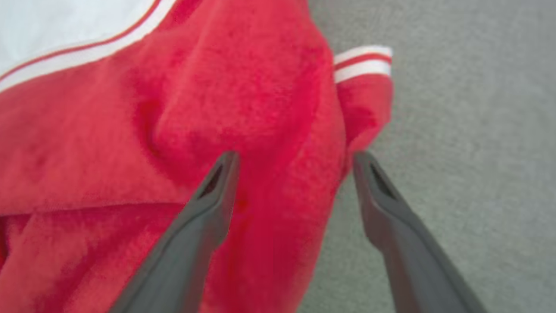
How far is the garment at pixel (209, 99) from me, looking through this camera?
Roughly 120 mm

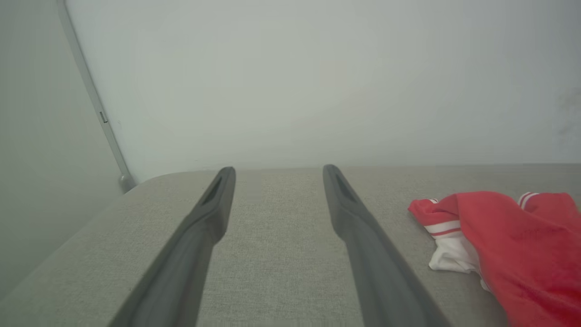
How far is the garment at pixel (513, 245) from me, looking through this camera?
Roughly 208 mm

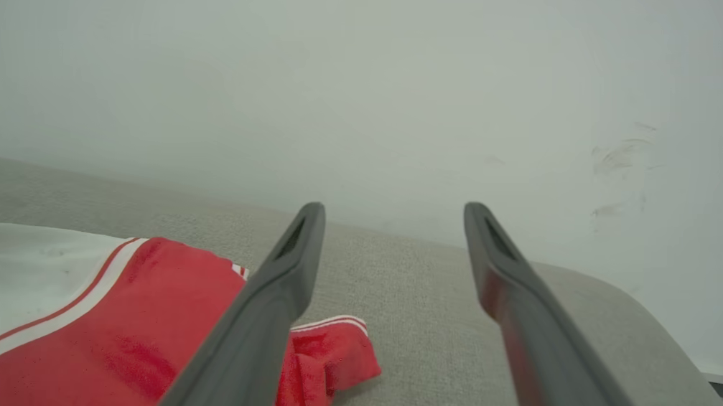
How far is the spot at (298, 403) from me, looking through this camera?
Roughly 203 mm

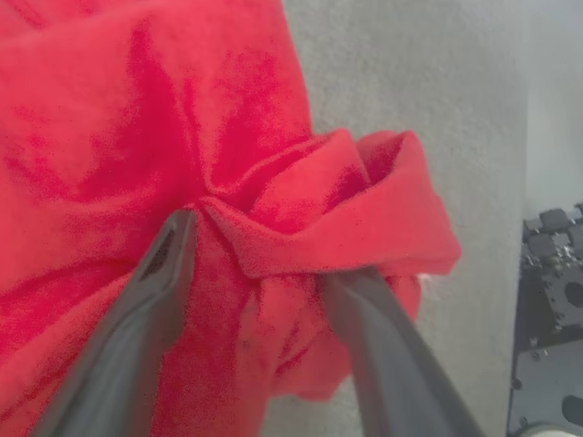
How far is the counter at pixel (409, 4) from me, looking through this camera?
Roughly 212 mm

